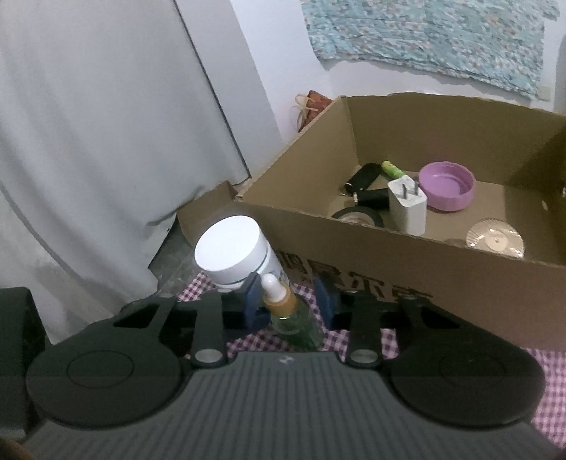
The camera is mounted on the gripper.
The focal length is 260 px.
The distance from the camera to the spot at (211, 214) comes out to 1249 mm.
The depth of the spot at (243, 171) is 1384 mm.
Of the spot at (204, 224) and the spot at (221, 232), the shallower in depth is the spot at (221, 232).
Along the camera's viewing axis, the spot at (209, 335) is 70 mm out.
